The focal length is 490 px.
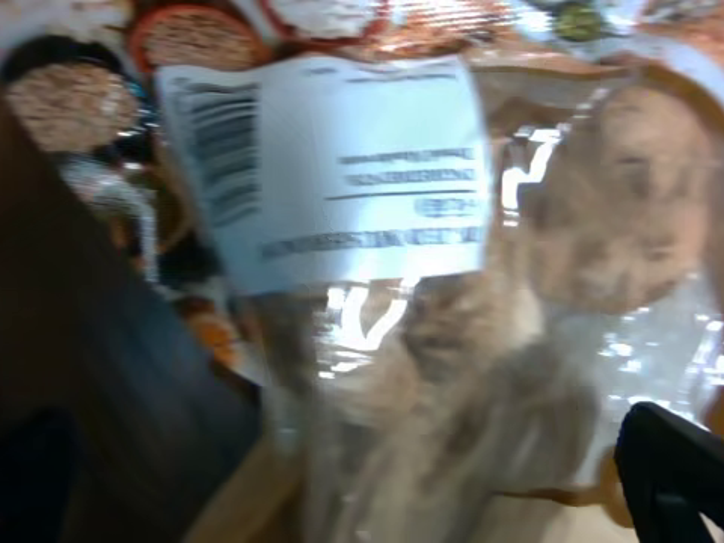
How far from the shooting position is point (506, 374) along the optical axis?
90mm

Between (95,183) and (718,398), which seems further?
(718,398)

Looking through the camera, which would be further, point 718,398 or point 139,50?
point 718,398

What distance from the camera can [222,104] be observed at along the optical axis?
0.074m

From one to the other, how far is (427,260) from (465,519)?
0.062m

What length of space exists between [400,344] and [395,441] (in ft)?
0.065

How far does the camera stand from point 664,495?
0.273ft

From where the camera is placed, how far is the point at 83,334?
129 millimetres

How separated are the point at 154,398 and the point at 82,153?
0.074 metres

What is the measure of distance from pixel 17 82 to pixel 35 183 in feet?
0.212

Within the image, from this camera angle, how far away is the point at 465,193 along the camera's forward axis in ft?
0.233

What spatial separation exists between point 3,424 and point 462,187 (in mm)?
144

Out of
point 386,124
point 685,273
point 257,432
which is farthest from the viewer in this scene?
point 257,432

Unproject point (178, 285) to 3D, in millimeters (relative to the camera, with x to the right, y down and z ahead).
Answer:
(-32, 3, 85)

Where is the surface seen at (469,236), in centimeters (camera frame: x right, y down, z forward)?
(1.6, -0.5, 7.2)

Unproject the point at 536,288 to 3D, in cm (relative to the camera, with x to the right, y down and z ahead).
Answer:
(3.0, 0.3, 8.4)

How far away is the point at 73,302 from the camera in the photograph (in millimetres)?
128

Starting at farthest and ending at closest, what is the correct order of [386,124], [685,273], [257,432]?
[257,432]
[685,273]
[386,124]

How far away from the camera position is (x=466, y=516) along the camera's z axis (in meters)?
0.101

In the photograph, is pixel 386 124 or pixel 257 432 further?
pixel 257 432

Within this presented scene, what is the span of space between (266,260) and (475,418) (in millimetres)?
50

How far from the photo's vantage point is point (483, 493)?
0.333 ft

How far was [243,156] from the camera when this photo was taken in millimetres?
73
